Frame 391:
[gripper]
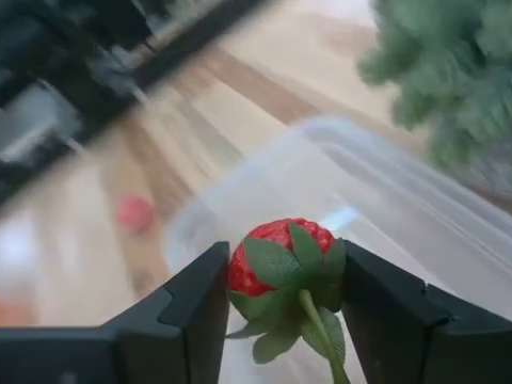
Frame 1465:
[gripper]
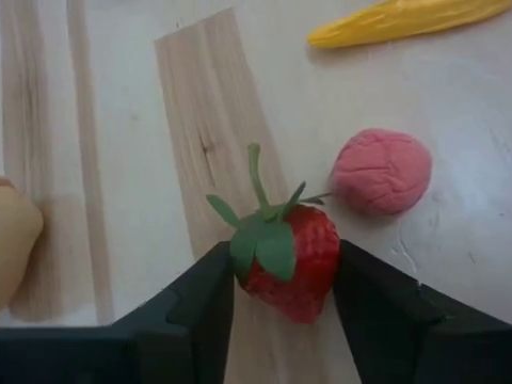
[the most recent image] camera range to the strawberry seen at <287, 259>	88 millimetres
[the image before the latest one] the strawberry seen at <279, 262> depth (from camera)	87 millimetres
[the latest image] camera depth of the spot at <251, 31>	141 millimetres
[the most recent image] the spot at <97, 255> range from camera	137 millimetres
